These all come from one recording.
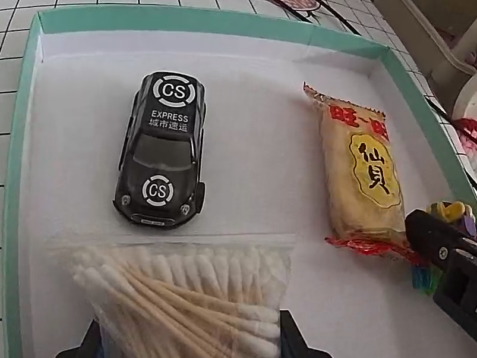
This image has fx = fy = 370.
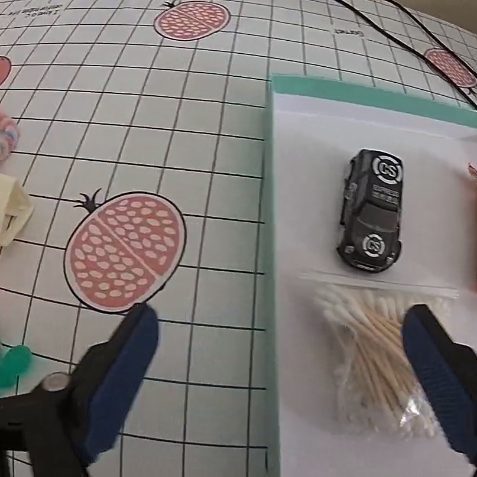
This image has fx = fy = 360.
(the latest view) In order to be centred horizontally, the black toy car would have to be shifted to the left.
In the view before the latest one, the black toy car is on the left.
